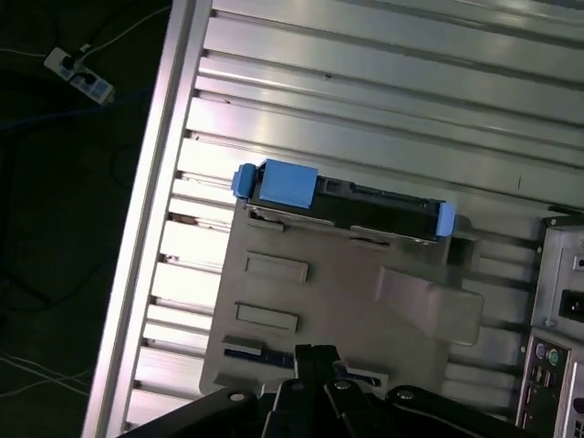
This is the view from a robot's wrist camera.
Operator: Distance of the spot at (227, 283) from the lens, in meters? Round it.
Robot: ~0.33 m
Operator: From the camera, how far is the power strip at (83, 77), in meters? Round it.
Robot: ~1.16 m
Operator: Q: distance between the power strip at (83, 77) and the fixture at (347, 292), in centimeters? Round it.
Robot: ~122 cm
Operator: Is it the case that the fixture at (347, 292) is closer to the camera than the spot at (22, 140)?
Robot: Yes
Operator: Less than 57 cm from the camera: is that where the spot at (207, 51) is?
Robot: Yes
